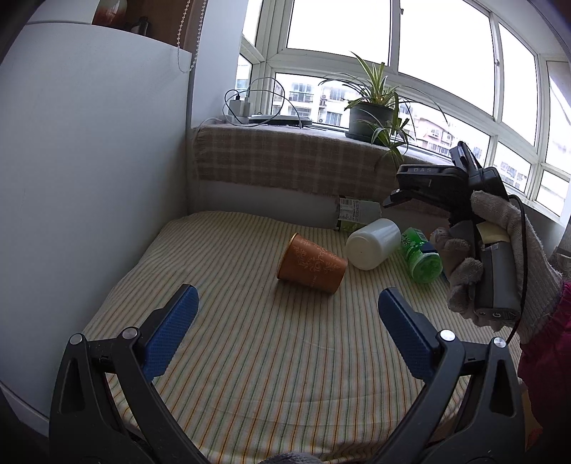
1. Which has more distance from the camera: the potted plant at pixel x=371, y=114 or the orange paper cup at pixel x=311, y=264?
potted plant
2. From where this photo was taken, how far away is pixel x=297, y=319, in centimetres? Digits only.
26.1
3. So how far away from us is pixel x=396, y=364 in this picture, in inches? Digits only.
7.9
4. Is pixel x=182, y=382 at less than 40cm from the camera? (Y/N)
Y
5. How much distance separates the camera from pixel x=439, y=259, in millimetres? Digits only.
311
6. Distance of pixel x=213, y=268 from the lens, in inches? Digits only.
12.7
